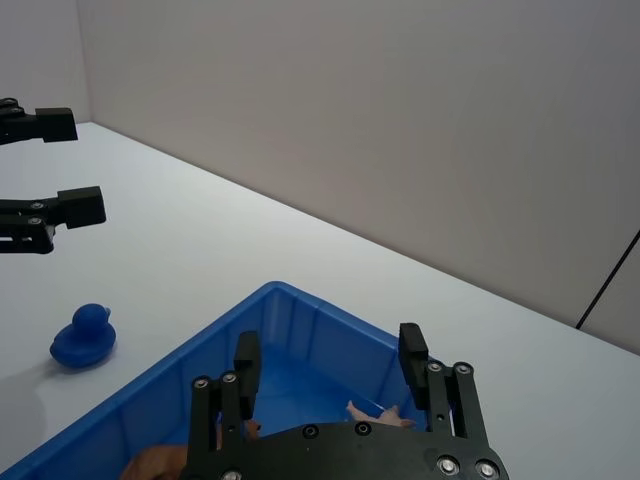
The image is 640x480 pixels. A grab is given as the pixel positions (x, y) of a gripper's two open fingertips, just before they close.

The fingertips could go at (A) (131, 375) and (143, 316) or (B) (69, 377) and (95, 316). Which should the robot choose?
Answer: B

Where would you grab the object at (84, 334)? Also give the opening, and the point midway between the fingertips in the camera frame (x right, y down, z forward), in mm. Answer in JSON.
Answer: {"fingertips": [[39, 346], [127, 331]], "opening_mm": 68, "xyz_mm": [-204, 86, 342]}

